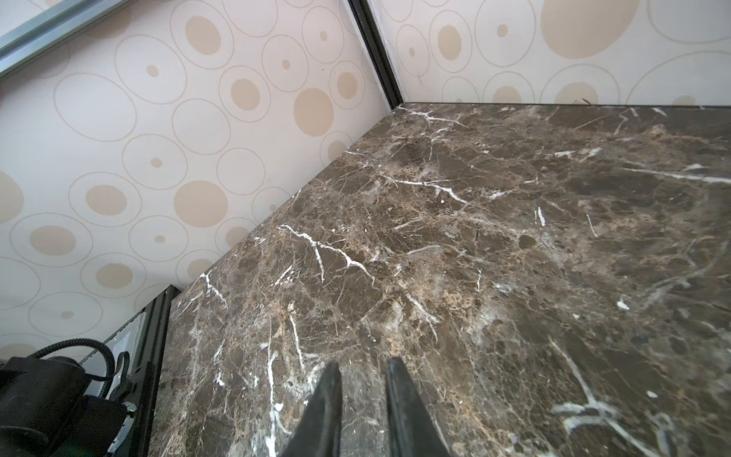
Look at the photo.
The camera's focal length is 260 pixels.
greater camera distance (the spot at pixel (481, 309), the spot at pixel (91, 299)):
The spot at pixel (91, 299)
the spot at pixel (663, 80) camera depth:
30.7 centimetres
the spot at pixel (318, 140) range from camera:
67.4 centimetres
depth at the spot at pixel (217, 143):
56.3 centimetres
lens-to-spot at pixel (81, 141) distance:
45.9 centimetres
